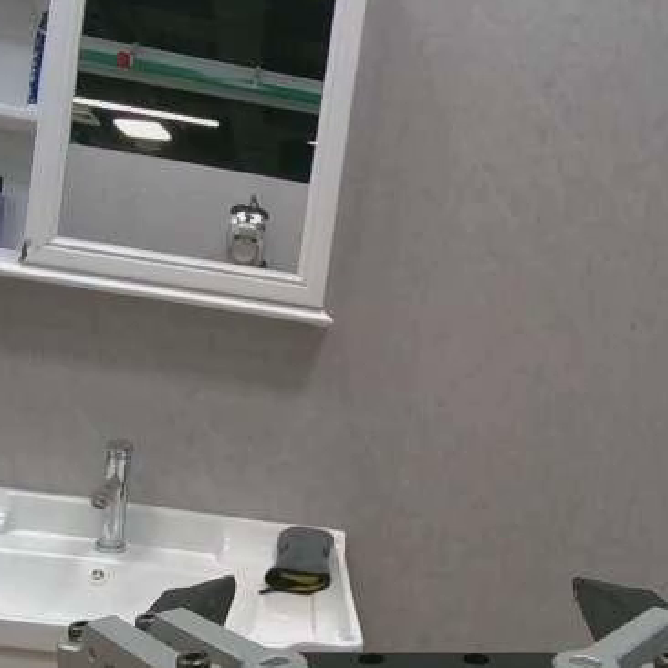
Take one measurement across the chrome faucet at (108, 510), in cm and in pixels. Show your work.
Physical size ≈ 18.8 cm
Edge pixels: (106, 552), (113, 441)
Apparent size = √((113 - 106)² + (552 - 441)²) = 111 px
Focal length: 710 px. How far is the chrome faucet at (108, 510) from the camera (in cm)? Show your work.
Distance from the camera = focal length × physical size / apparent size = 710 × 18.8 / 111 = 120.3 cm
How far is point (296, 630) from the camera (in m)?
0.970
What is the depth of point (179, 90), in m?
1.098
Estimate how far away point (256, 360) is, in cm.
120.6
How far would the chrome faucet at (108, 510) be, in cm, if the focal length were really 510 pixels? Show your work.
Distance from the camera = focal length × physical size / apparent size = 510 × 18.8 / 111 = 86.4 cm
